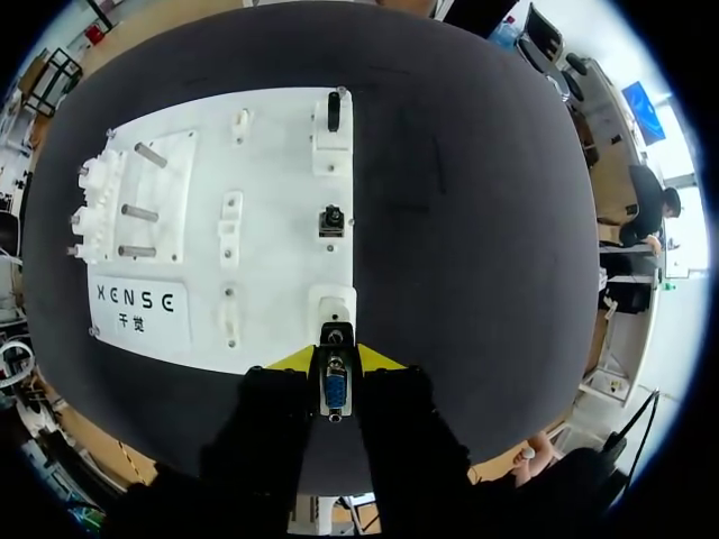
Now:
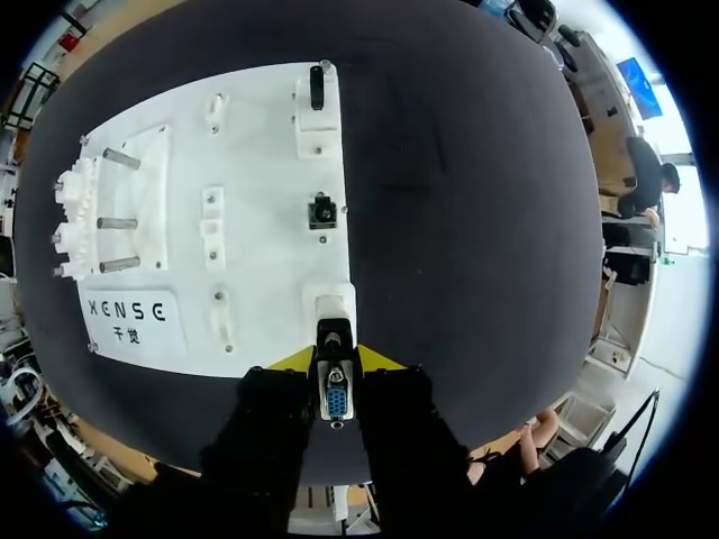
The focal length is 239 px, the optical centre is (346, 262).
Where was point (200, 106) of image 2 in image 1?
[228, 117]
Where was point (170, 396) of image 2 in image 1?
[166, 388]
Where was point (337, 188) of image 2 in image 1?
[346, 202]
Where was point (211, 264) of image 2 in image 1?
[225, 262]
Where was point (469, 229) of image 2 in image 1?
[465, 247]
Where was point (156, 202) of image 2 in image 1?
[179, 200]
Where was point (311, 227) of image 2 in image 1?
[320, 235]
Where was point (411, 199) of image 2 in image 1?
[413, 217]
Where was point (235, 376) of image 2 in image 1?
[236, 373]
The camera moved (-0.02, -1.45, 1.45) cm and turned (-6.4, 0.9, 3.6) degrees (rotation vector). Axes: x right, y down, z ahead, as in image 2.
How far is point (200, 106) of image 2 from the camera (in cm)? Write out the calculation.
In image 1: (228, 117)
Lens distortion: too large to triangulate
Estimated depth ≈ 13.6 cm
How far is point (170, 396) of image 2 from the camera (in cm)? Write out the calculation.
In image 1: (166, 388)
Lens distortion: too large to triangulate
Estimated depth ≈ 16.1 cm
